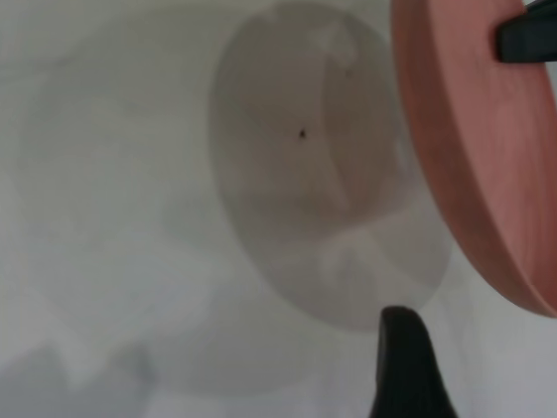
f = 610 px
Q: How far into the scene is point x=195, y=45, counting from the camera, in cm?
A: roughly 32.4 cm
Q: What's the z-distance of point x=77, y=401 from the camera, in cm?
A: roughly 24.9 cm
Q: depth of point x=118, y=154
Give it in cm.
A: roughly 28.4 cm
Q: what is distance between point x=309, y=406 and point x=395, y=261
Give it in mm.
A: roughly 109 mm
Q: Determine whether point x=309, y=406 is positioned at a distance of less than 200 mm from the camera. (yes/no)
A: no
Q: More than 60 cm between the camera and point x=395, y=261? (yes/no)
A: no
